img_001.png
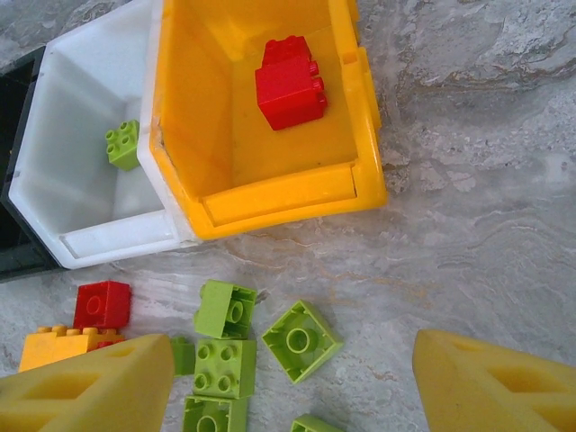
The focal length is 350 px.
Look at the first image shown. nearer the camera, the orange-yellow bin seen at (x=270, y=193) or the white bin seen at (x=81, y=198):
orange-yellow bin
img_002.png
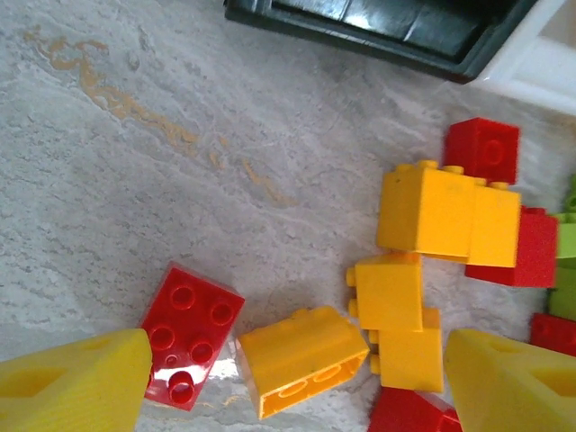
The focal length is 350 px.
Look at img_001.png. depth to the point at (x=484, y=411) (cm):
6.2
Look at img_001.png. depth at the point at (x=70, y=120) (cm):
28.3
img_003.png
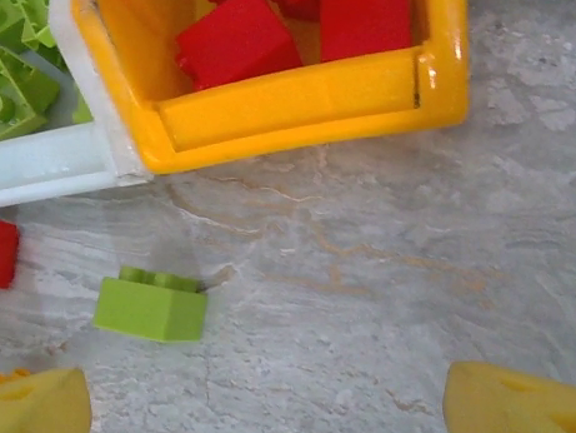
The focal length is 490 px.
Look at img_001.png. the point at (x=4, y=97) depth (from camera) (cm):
32.5
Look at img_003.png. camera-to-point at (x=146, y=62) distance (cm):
18.3
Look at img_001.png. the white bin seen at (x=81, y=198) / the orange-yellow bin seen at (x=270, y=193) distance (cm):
17.3
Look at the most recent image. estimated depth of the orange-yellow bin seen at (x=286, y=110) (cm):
16.9
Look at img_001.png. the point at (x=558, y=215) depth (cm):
18.1
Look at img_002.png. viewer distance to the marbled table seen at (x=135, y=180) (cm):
14.4
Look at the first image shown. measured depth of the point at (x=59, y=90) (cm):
27.8
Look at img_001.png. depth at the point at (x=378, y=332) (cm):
19.7
